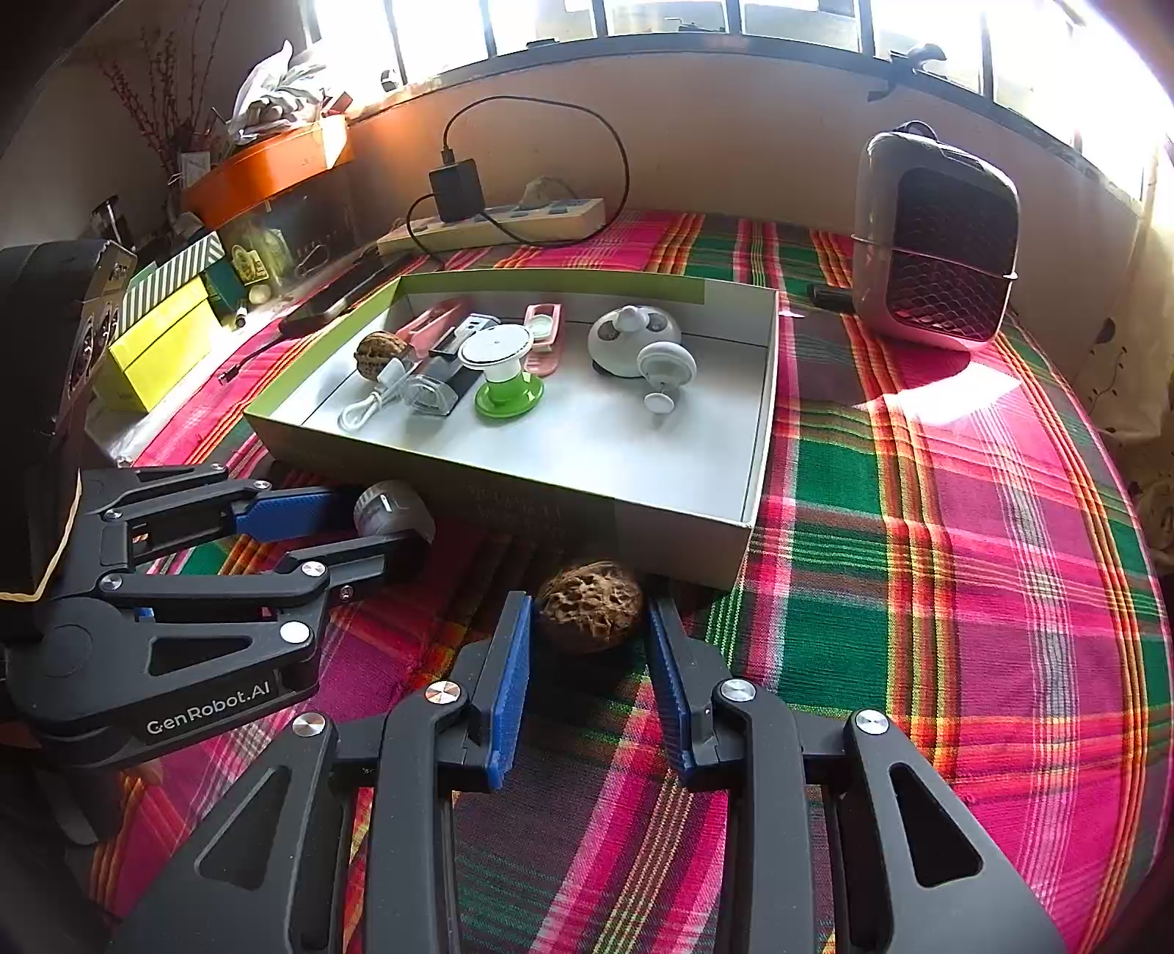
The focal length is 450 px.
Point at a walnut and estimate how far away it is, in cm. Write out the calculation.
Position in the image: (588, 607)
Opposite edges: (537, 623), (642, 594)
Size in pixels = √((642 - 537)² + (623 - 594)²) = 109 px
Actual size ≈ 2.8 cm
Distance from the camera = focal length · actual size / size in pixels = 450 · 2.8 / 109 = 11.6 cm
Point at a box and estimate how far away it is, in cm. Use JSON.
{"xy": [695, 514], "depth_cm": 11.3}
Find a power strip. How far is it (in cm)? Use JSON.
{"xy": [569, 220], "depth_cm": 35.8}
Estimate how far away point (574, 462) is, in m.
0.178
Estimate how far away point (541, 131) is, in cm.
39.6
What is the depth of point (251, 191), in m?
0.330
